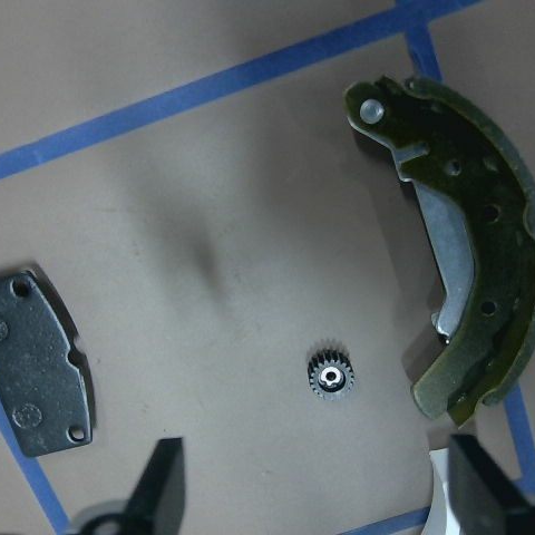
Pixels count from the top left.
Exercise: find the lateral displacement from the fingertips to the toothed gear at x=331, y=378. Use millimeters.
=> right 15
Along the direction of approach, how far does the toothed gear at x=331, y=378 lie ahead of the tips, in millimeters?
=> 91
